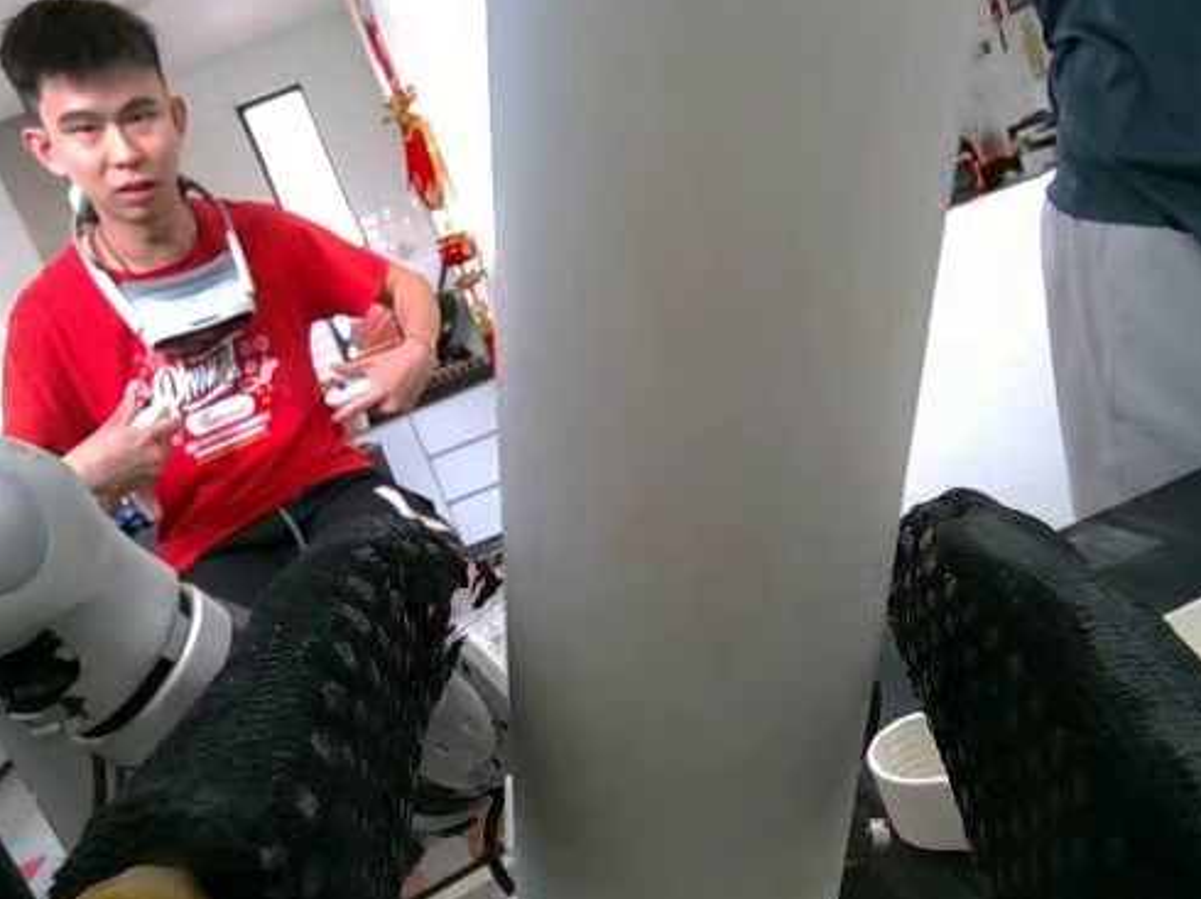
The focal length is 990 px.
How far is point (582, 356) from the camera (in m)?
0.072
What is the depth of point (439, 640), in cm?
8.8
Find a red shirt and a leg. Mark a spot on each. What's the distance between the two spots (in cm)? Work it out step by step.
Red shirt: at (197, 356), depth ≈ 112.8 cm
Leg: at (721, 549), depth ≈ 7.4 cm
Gap in the image plane ≈ 49.6 cm
Depth gap = 112.8 − 7.4 = 105.4 cm
Total distance = √(gap in the image plane² + depth gap²) = √(49.6² + 105.4²) = 116.5 cm
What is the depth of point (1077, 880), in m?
0.063
